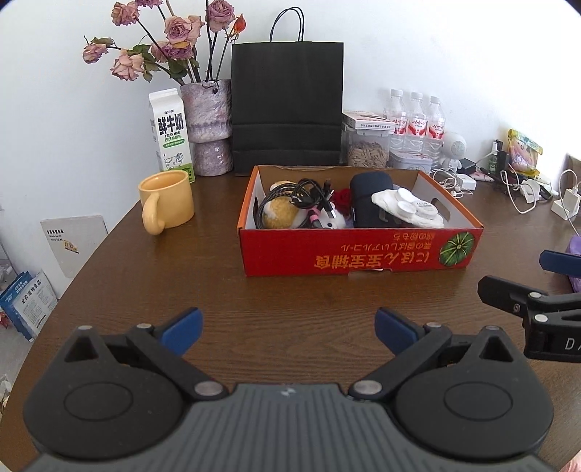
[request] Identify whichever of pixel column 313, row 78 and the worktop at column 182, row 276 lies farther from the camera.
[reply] Pixel column 313, row 78.
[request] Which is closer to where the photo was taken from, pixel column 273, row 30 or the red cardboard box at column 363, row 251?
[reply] The red cardboard box at column 363, row 251.
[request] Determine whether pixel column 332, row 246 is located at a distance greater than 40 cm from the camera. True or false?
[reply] False.
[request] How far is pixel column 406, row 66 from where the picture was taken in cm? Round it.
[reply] 57 cm.
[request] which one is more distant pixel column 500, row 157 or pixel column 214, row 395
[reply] Pixel column 500, row 157.
